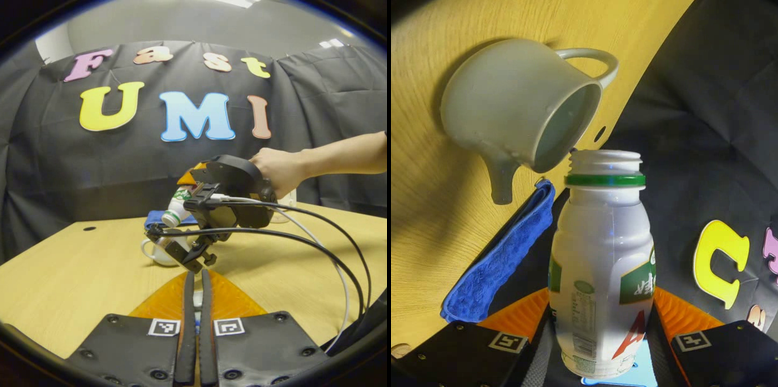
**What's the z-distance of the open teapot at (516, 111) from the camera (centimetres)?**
6.7

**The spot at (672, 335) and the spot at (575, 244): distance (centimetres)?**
6.9

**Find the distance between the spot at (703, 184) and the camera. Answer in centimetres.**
62.1

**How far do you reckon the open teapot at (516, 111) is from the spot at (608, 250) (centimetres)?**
7.2

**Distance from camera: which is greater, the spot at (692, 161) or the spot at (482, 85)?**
spot at (692, 161)

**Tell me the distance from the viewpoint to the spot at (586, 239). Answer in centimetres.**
8.3

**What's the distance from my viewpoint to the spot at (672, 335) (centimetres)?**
6.5

